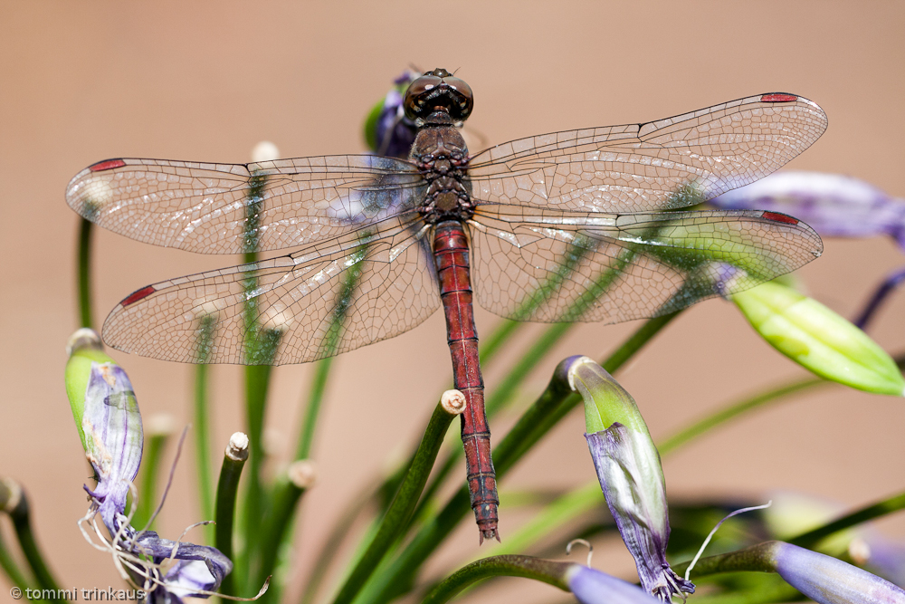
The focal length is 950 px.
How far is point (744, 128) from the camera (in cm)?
8.4
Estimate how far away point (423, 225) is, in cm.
8.9
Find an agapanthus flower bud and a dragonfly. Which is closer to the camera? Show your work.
Agapanthus flower bud: at (104, 421), depth ≈ 6.7 cm
Dragonfly: at (452, 236), depth ≈ 8.7 cm
Comparison: 6.7 < 8.7
Closer to the camera: agapanthus flower bud
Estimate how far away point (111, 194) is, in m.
0.081
